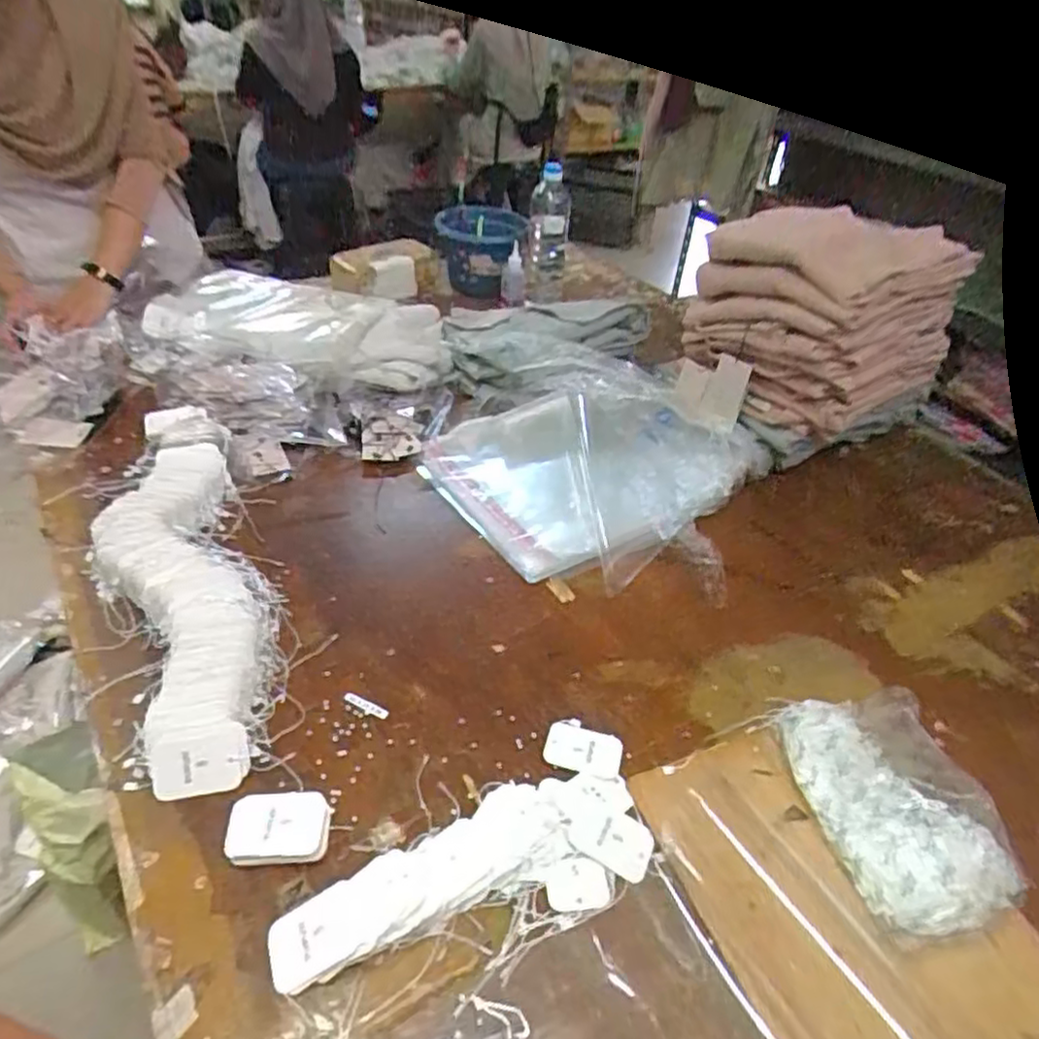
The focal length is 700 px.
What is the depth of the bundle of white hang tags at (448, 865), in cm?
55.1
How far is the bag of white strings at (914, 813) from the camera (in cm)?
58.7
